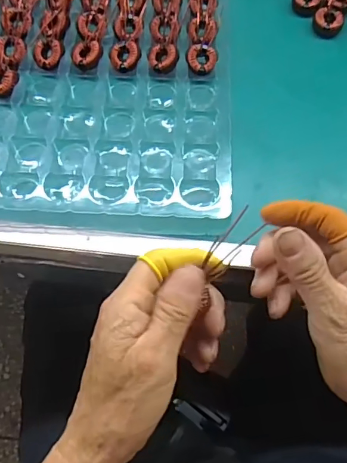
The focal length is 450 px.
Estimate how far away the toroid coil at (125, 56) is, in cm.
39.8
